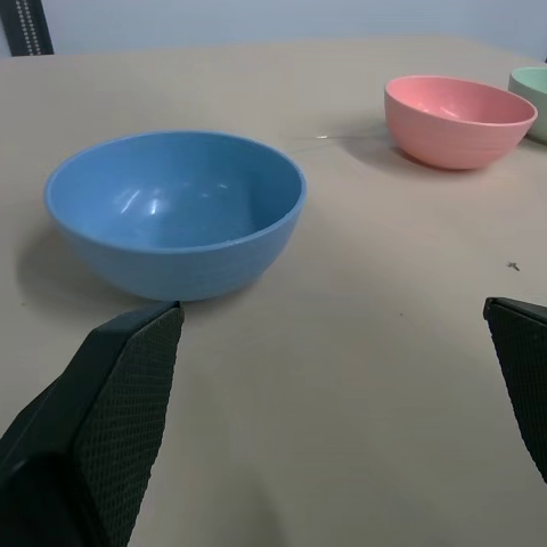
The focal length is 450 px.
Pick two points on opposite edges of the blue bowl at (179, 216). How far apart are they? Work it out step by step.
Actual size: about 11.4 cm
Opposite edges: (51, 216), (299, 216)
Size in pixels = 299 - 51 = 248 px
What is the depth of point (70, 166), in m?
0.24
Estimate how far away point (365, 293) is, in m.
0.26
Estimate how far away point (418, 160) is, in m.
0.41
